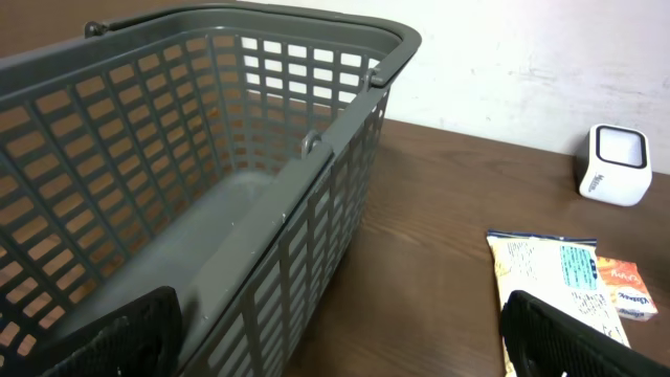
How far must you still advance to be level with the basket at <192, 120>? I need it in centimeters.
about 38.7 cm
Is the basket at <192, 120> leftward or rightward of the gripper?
left
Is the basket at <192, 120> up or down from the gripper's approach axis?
down
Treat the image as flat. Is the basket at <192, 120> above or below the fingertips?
above
